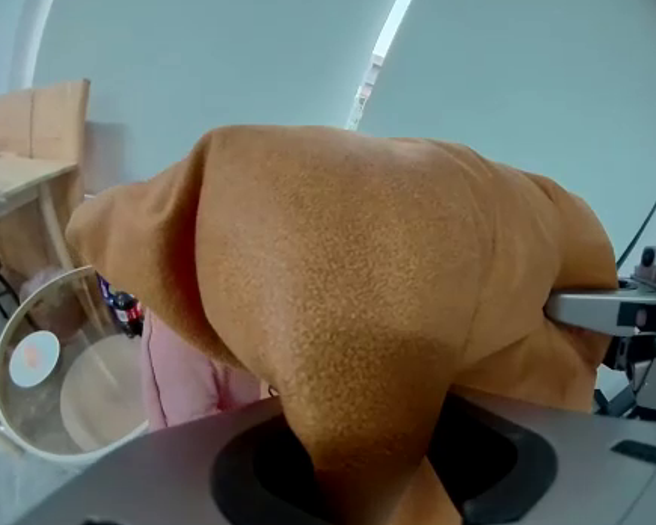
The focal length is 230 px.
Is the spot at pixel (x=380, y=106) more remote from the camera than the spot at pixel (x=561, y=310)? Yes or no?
yes
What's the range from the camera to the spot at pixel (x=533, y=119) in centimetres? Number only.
52.2
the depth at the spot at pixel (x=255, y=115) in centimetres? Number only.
70.0
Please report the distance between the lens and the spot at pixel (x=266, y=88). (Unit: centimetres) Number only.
65.4
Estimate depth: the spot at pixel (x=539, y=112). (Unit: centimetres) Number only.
50.3
